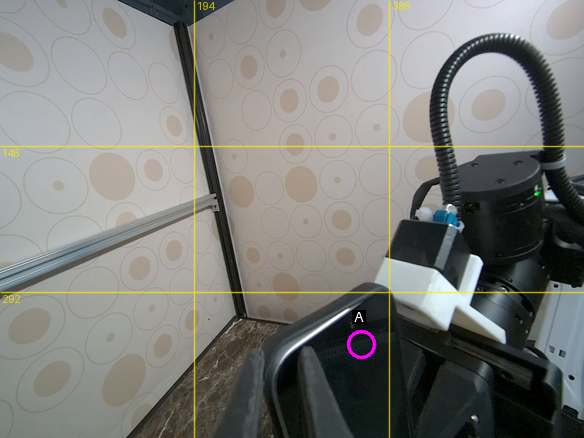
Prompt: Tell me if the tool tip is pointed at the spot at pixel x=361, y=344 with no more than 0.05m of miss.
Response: yep

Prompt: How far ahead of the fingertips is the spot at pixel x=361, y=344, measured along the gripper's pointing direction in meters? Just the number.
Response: 0.012

